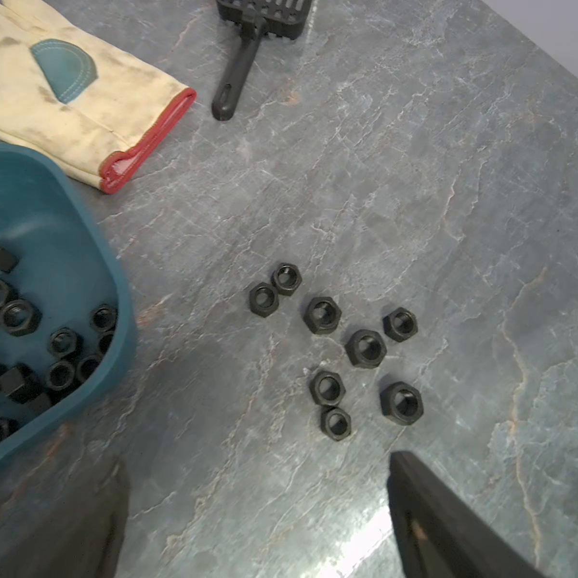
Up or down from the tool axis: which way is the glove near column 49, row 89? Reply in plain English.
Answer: For pointing at the glove near column 49, row 89, the required vertical shift in the end effector's frame is up.
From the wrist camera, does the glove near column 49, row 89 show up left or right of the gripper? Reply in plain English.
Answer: Horizontally, the glove near column 49, row 89 is offset from the gripper to the left.
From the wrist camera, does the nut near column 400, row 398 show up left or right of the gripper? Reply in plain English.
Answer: Horizontally, the nut near column 400, row 398 is offset from the gripper to the right.
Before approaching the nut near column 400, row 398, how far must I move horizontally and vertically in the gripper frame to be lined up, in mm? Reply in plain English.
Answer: In the gripper's frame, pointing the fingers straight at the nut near column 400, row 398 calls for a shift of 102 millimetres to the right and 80 millimetres down.
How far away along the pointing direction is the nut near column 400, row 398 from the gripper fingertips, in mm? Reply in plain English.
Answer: The axial distance from the jaws to the nut near column 400, row 398 is 106 millimetres.
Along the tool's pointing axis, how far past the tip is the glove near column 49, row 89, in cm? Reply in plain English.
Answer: The forward distance from the fingertips along the gripper's axis to the glove near column 49, row 89 is 25.6 centimetres.
